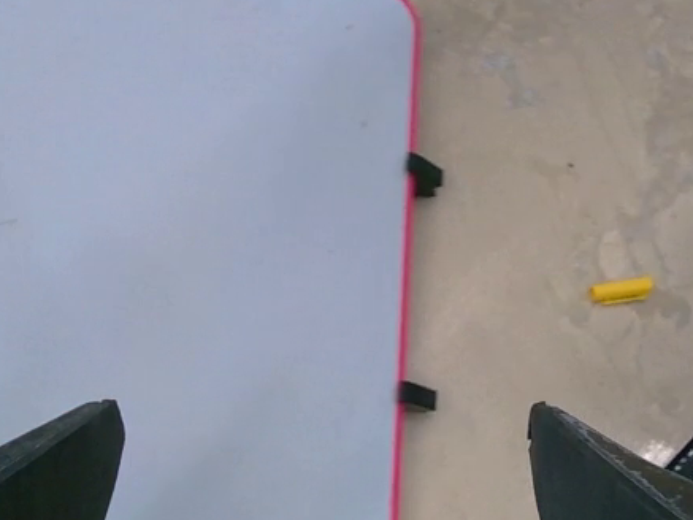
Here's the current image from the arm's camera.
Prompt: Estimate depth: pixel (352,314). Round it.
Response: 40cm.

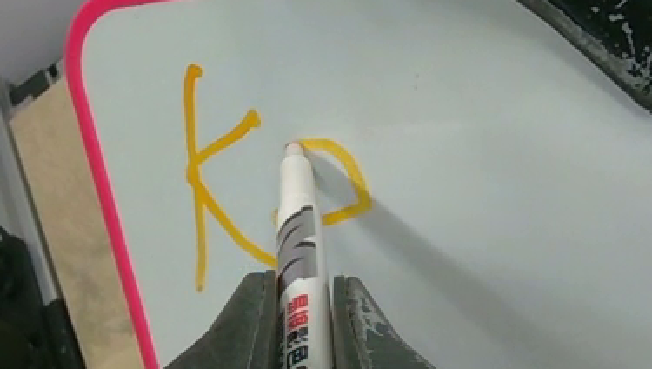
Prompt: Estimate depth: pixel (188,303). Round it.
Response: 21cm.

